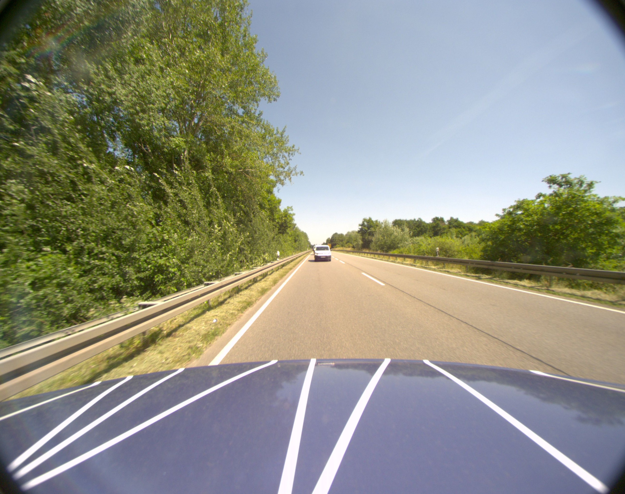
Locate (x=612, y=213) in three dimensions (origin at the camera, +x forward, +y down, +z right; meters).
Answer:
(7.59, -1.25, 10.32)

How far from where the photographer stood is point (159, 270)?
6599mm

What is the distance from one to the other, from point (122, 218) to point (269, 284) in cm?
554

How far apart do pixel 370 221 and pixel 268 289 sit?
45.9 metres

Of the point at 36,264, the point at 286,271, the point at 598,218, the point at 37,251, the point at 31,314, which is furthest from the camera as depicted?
the point at 286,271

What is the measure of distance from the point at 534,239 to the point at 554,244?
204 centimetres

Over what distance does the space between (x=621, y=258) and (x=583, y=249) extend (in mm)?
2289

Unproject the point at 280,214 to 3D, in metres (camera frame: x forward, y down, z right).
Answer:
(31.65, -5.10, -4.81)

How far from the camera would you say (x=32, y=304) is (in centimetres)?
359

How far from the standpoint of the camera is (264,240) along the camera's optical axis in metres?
19.7

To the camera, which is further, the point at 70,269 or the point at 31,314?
the point at 70,269

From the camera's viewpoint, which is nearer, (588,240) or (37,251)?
(37,251)

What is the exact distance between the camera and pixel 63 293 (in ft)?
14.9

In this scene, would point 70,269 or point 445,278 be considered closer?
point 70,269

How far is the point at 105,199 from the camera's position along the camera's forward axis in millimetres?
5649

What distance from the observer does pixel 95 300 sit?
559cm

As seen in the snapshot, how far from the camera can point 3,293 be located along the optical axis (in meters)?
3.28

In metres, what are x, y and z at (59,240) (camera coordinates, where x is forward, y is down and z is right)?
(5.93, -0.23, -6.87)

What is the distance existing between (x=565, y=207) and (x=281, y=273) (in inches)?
507

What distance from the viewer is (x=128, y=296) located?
6038 mm

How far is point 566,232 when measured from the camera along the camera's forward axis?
903cm

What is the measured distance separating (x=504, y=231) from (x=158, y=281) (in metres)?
14.8

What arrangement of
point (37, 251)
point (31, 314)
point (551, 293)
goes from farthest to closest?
1. point (551, 293)
2. point (37, 251)
3. point (31, 314)
